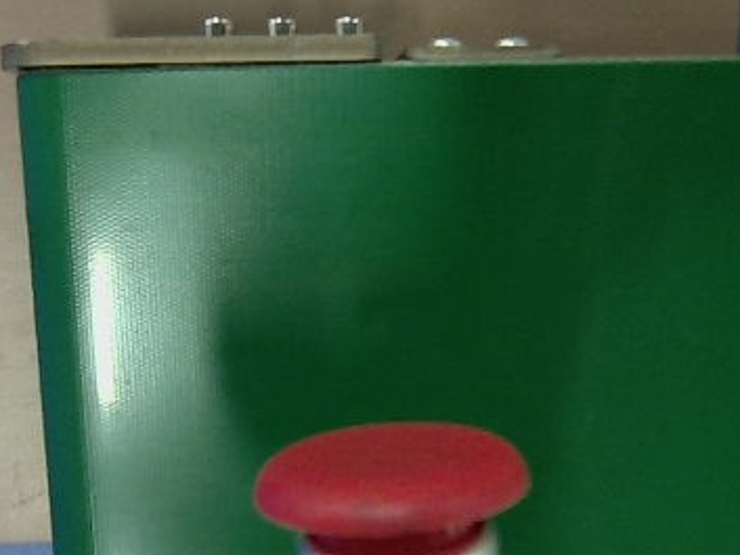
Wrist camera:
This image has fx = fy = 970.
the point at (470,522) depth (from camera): 5.7 in.
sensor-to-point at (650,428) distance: 8.8 in.
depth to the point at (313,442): 6.4 in.
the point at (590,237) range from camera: 8.6 in.
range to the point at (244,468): 8.6 in.
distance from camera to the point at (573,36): 11.1 in.
